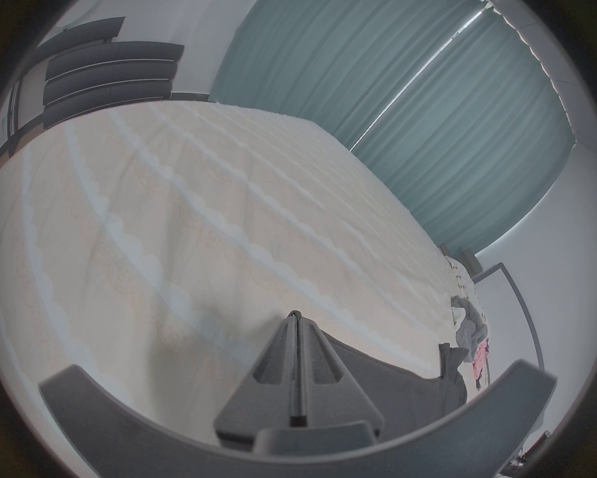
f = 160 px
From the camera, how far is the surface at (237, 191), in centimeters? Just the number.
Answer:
18
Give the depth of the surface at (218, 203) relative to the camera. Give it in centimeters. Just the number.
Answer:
15
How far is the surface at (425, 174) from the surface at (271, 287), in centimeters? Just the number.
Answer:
154
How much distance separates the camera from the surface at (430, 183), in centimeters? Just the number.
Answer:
109
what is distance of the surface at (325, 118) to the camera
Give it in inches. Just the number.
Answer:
44
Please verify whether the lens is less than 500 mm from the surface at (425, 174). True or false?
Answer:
false
